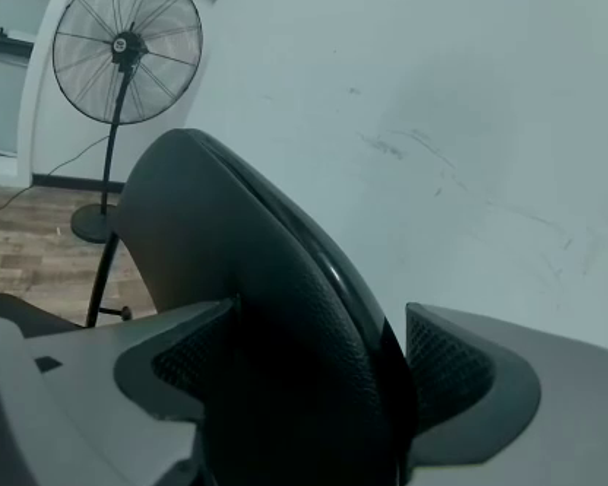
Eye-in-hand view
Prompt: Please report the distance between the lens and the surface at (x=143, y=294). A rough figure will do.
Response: around 98 cm

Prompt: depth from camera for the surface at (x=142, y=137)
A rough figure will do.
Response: around 130 cm

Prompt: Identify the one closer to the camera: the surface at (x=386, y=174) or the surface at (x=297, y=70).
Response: the surface at (x=386, y=174)

